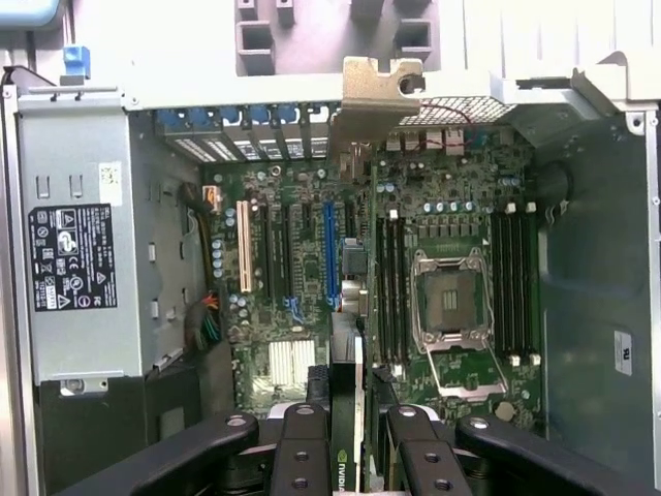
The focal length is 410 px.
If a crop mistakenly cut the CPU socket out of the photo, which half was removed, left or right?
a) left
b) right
b) right
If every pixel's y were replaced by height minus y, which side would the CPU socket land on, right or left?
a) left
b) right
b) right
